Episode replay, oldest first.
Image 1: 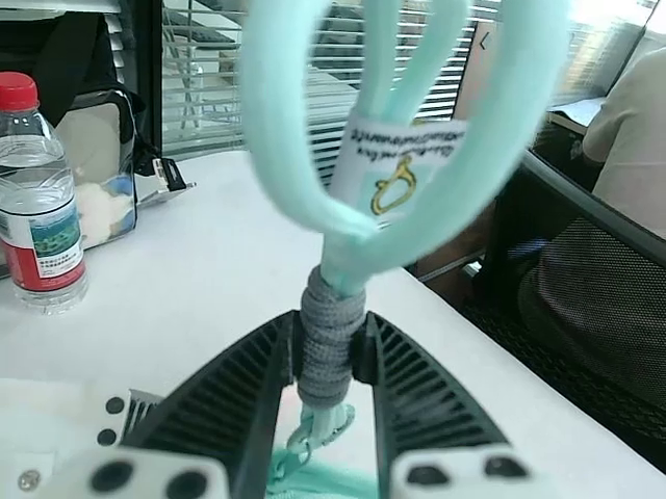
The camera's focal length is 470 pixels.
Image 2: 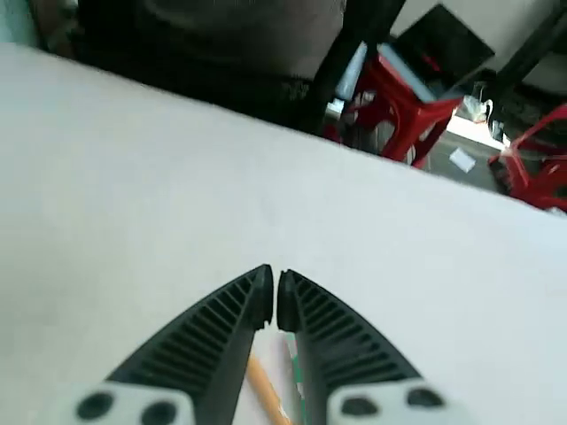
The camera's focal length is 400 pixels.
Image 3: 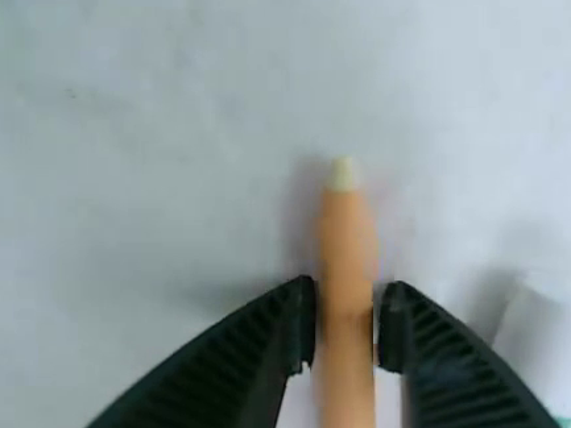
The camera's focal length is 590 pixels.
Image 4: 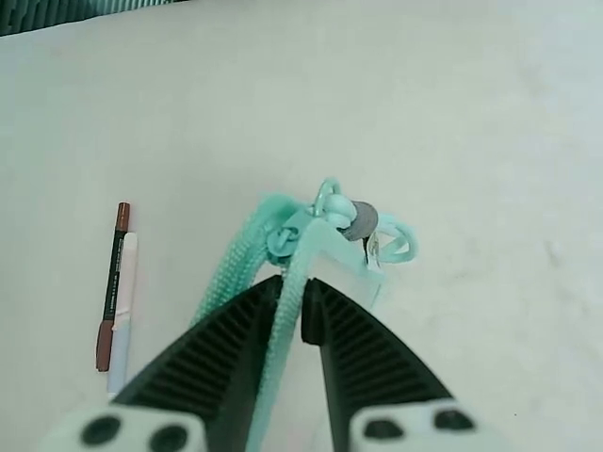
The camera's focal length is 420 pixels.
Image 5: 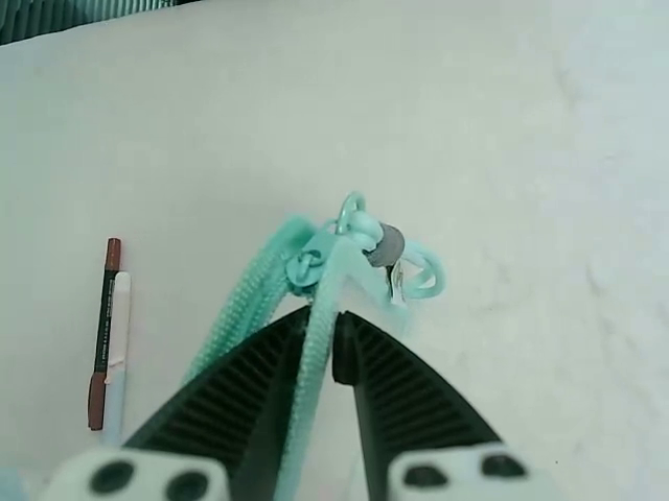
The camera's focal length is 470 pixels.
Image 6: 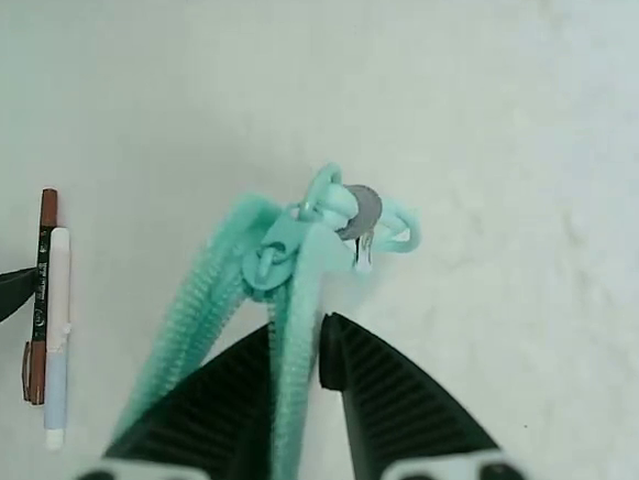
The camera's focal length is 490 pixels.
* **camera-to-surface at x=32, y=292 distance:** 0.32m
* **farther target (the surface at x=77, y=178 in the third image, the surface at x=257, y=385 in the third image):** The surface at x=77, y=178 in the third image
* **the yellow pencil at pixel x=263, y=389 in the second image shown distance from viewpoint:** 0.29m
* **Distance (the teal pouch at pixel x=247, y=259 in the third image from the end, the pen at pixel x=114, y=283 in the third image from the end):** 0.24m
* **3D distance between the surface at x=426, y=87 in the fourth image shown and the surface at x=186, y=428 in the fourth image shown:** 0.29m
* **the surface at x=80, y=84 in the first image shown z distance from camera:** 0.43m
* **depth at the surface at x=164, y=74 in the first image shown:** 0.68m
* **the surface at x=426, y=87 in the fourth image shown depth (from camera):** 0.30m
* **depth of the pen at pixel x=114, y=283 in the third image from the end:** 0.34m
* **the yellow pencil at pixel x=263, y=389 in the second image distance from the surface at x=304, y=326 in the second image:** 0.21m
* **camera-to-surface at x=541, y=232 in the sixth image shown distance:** 0.26m
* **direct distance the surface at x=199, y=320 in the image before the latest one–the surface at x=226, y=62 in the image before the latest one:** 0.17m
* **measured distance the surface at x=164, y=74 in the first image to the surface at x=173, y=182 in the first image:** 0.21m
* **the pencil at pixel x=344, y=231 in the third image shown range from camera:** 0.14m
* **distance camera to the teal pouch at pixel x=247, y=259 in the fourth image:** 0.14m
